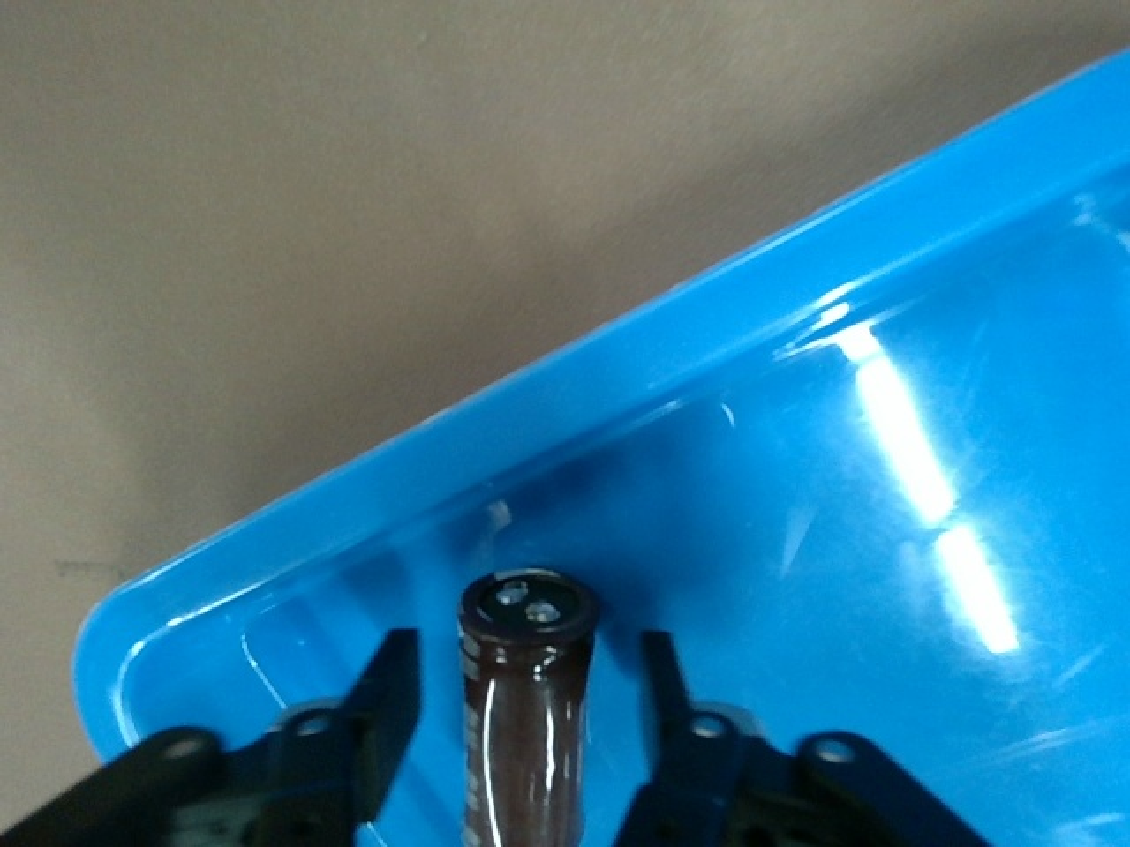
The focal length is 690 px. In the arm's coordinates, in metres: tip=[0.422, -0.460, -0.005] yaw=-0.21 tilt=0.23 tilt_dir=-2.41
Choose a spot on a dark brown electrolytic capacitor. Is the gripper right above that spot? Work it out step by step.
Dark brown electrolytic capacitor: at (525, 706)
Spot straight below the gripper: (527, 689)
Error right in the image ≈ 0.007 m
Error up in the image ≈ 0.022 m, after correcting for the viewing angle (in raw pixels, the point is below the landing spot)
Image right, in the arm's axes = (cos(yaw), sin(yaw)) = (cos(-0.21), sin(-0.21)) = (0.978, -0.208)
Image up, in the arm's axes = (-sin(yaw), cos(yaw)) = (0.208, 0.978)
Move = error right × image right + error up × image up = 0.007 × (0.978, -0.208) + 0.022 × (0.208, 0.978) = (0.011, 0.020) m
Target = tip + move = (0.422, -0.460) + (0.011, 0.020) = (0.433, -0.440) m
Distance to move = √(0.011² + 0.020²) = 0.023 m
Lined up (within 0.02 m)? 0.023 ≥ 0.02, so no
